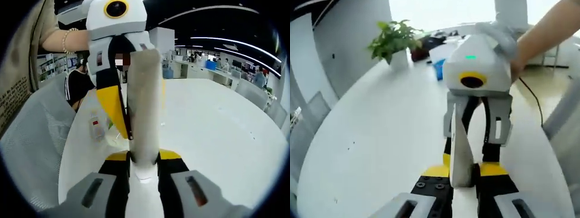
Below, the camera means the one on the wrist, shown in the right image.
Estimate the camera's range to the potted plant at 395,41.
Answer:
About 66.2 centimetres
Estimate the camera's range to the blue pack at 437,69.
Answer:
About 51.9 centimetres
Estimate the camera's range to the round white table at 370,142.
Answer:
About 35.8 centimetres
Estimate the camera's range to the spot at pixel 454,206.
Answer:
About 17.5 centimetres
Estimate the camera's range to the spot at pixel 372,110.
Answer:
About 50.1 centimetres
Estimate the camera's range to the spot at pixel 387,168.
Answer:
About 27.5 centimetres
